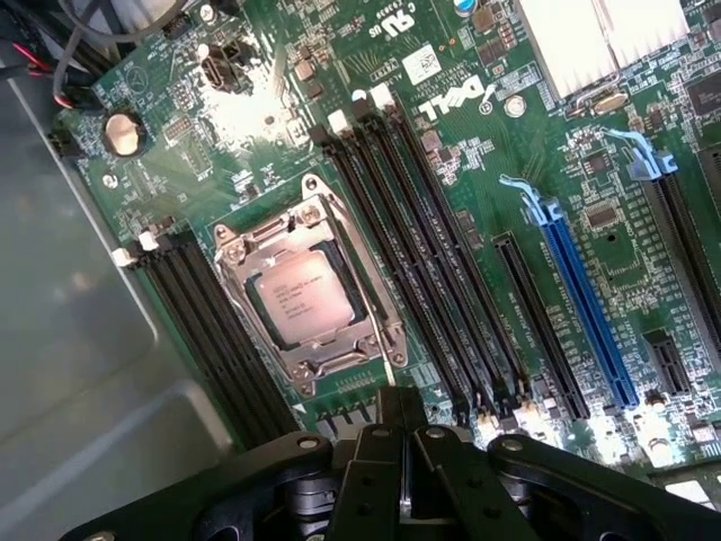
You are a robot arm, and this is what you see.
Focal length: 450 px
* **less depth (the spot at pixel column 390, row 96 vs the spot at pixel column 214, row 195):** The spot at pixel column 390, row 96.
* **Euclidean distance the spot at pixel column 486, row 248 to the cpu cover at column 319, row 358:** 9.8 centimetres.
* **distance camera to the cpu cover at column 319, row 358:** 22.5 centimetres.
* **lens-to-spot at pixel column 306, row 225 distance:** 20.9 centimetres.
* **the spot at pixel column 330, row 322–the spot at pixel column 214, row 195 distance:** 8.6 centimetres.
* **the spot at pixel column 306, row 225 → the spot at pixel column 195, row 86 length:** 8.5 centimetres.
